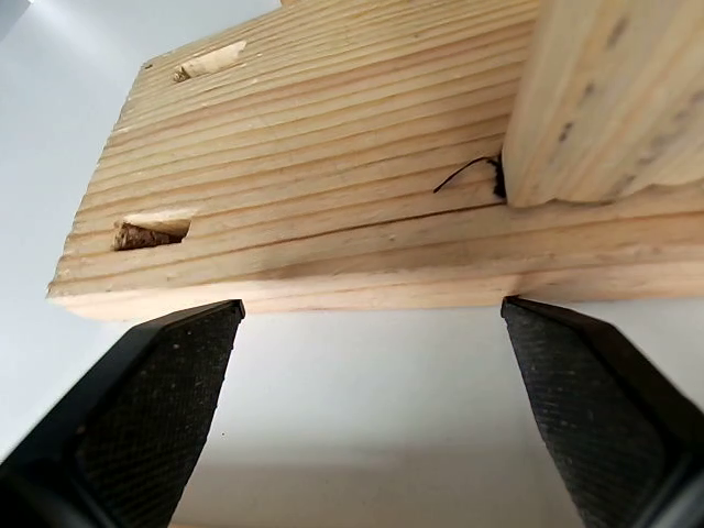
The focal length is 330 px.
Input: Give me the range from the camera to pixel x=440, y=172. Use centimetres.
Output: Around 9.9 cm.
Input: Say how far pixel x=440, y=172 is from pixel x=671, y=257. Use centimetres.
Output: I get 5.9 cm.
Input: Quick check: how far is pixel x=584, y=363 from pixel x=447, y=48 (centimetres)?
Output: It comes to 11.6 cm.
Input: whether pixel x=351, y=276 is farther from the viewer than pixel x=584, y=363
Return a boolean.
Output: true
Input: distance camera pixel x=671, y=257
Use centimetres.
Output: I'd say 7.4 cm.
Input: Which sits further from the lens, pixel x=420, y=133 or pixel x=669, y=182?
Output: Pixel x=420, y=133, I'd say.
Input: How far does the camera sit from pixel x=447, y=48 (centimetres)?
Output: 12.0 cm.
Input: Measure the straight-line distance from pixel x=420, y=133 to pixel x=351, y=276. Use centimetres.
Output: Close to 5.3 cm.
